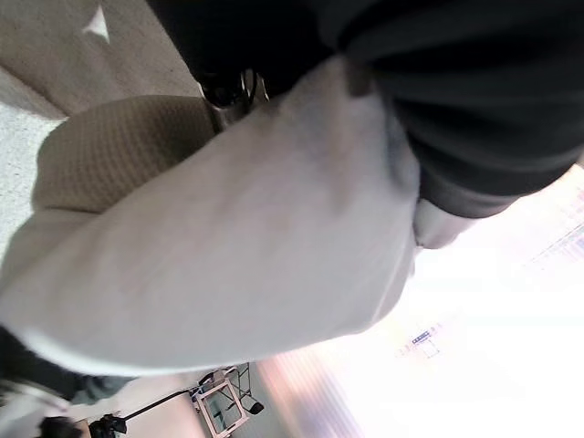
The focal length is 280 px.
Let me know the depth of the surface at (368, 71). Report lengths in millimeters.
79mm or so.
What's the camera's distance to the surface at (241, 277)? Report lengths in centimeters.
It's roughly 8.2cm from the lens.
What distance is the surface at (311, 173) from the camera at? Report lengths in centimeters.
About 8.4cm from the camera.
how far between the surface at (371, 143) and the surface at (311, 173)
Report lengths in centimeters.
roughly 1.9cm
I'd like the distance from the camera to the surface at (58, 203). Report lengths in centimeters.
It's 9.7cm away.
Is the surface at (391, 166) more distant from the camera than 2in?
yes
